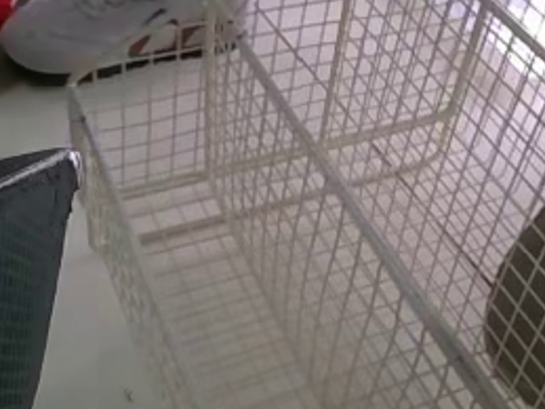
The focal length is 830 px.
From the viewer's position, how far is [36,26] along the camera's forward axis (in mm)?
487

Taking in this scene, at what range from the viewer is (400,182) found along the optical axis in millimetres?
458

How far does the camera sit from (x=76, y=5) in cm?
49.1

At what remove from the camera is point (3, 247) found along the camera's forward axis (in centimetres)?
8.0

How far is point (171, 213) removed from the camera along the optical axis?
43.8cm

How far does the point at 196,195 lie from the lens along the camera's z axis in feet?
1.47

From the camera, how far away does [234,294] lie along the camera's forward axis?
0.41m
